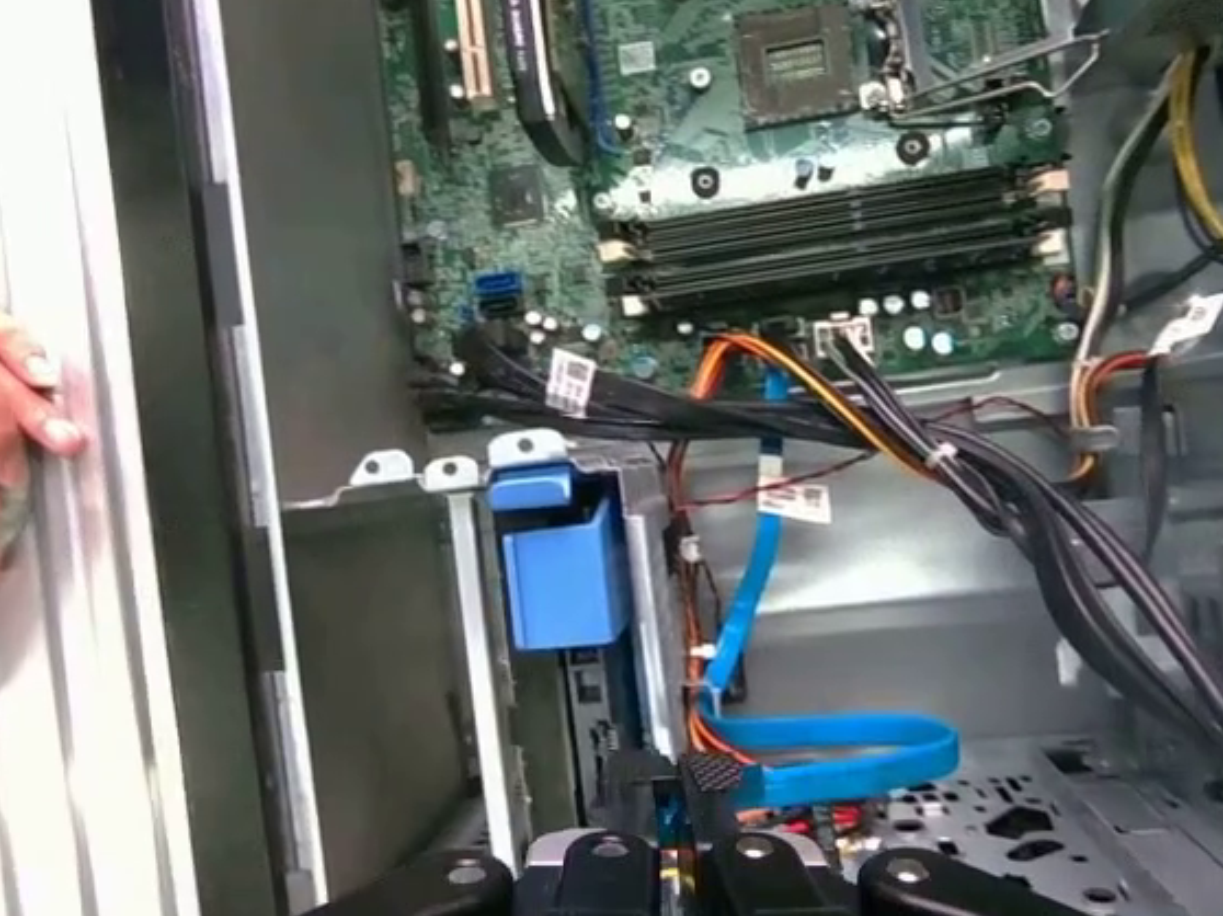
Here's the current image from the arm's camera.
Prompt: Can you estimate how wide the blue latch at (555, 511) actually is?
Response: 2.9 centimetres.

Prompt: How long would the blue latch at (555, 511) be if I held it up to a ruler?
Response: 4.0 centimetres.

